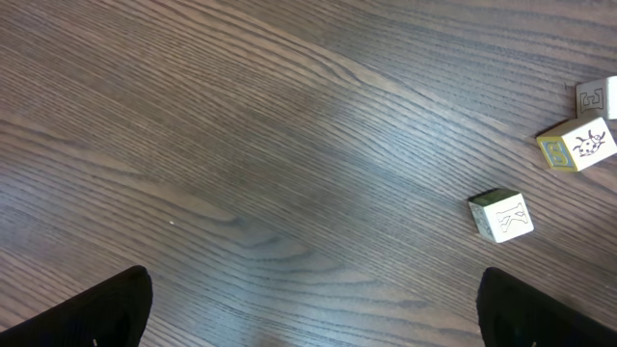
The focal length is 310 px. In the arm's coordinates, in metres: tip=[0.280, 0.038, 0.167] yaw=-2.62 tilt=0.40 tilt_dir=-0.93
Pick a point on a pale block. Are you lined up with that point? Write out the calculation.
Pale block: at (596, 92)
Going straight down, the gripper lands at: (318, 201)
Offset right in the picture: about 0.207 m
Offset up in the picture: about 0.089 m
Picture right, in the arm's axes = (cos(yaw), sin(yaw)) = (cos(-2.62), sin(-2.62)) = (-0.867, -0.498)
Picture up, in the arm's axes = (-sin(yaw), cos(yaw)) = (0.498, -0.867)
Move = offset right * picture right + offset up * picture up = 0.207 * (-0.867, -0.498) + 0.089 * (0.498, -0.867) = (-0.135, -0.180) m
Goal = tip + move = (0.280, 0.038) + (-0.135, -0.180) = (0.145, -0.142) m
Length of the move = sqrt((-0.135)^2 + (-0.180)^2) = 0.225 m
Lined up (within 0.02 m)? 0.225 >= 0.02, so no
